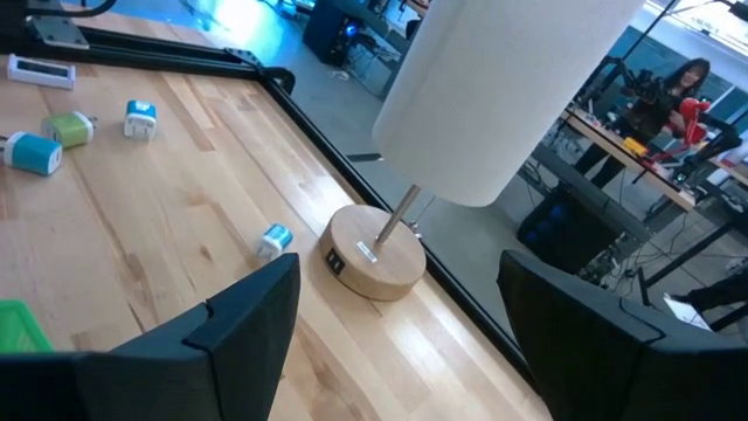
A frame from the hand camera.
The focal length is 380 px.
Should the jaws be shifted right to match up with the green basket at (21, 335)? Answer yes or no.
No
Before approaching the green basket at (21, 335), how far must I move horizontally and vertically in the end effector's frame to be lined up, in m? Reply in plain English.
The alignment correction needed for the green basket at (21, 335) in the end effector's frame is 0.230 m left and 0.102 m down.
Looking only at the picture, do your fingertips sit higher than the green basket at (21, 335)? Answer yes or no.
Yes.
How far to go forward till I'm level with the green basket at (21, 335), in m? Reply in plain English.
In the gripper's forward direction, the gap from the tips to the green basket at (21, 335) measures 0.097 m.
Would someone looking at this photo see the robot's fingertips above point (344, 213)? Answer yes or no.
No.
